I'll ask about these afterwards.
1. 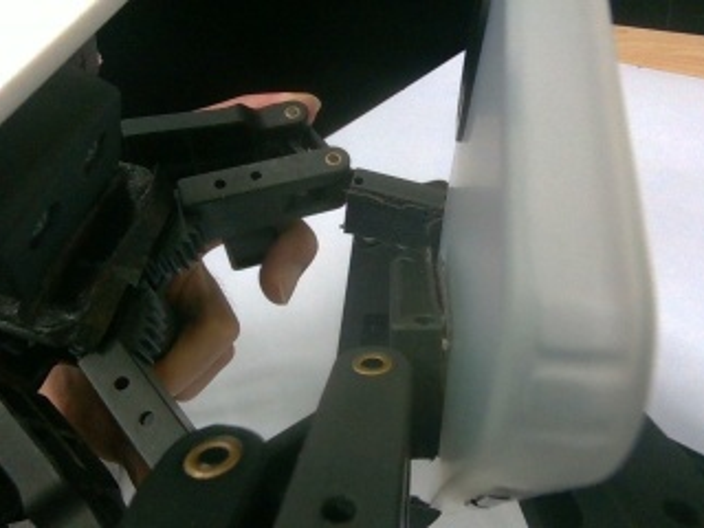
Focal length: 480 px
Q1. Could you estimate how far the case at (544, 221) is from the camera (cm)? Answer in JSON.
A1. {"result_cm": 5.0}

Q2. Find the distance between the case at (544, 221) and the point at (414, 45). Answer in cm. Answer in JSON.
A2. {"result_cm": 131.0}

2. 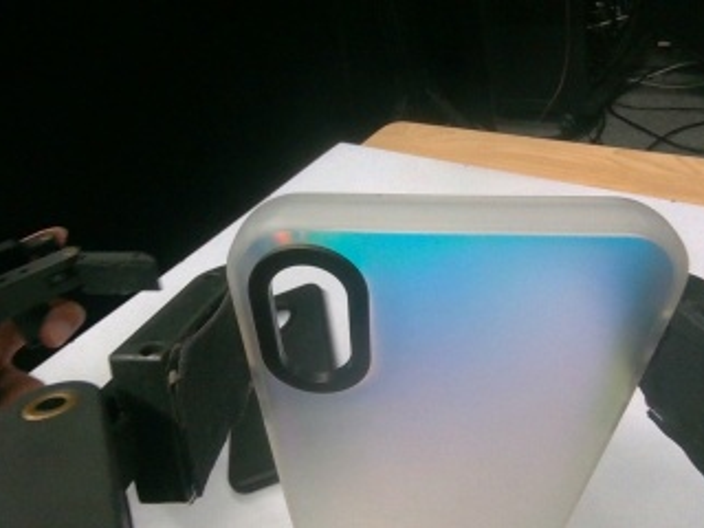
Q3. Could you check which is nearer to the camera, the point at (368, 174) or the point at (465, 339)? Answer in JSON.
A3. {"result": "point at (465, 339)"}

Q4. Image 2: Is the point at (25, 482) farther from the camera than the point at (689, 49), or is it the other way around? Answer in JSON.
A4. {"result": "point at (689, 49)"}

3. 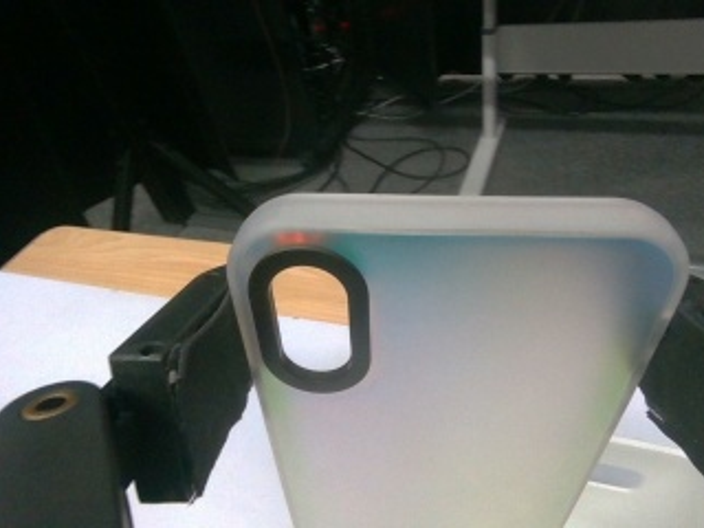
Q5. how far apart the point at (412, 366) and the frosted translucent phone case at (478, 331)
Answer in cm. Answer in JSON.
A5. {"result_cm": 1.2}

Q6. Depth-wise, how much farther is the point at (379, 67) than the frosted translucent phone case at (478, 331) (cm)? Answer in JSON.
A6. {"result_cm": 189.3}

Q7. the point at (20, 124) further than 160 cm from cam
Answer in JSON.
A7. {"result": false}

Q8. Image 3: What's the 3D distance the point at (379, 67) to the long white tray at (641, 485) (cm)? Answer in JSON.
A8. {"result_cm": 197.7}

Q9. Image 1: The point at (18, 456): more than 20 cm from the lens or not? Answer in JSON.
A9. {"result": false}

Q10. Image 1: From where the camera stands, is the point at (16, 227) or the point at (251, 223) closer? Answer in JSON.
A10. {"result": "point at (16, 227)"}

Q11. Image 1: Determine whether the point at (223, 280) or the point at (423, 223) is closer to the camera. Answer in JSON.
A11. {"result": "point at (423, 223)"}

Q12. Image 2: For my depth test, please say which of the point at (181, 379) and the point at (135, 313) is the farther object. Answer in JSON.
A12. {"result": "point at (135, 313)"}

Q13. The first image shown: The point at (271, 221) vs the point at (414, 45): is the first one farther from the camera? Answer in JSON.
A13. {"result": false}

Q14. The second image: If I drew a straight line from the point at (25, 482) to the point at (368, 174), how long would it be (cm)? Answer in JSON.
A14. {"result_cm": 50.4}

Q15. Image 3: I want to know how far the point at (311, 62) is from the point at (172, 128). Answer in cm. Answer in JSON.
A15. {"result_cm": 51.9}

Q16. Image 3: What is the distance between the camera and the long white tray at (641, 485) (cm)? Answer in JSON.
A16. {"result_cm": 21.4}

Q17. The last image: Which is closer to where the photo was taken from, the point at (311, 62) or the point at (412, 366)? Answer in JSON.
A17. {"result": "point at (412, 366)"}

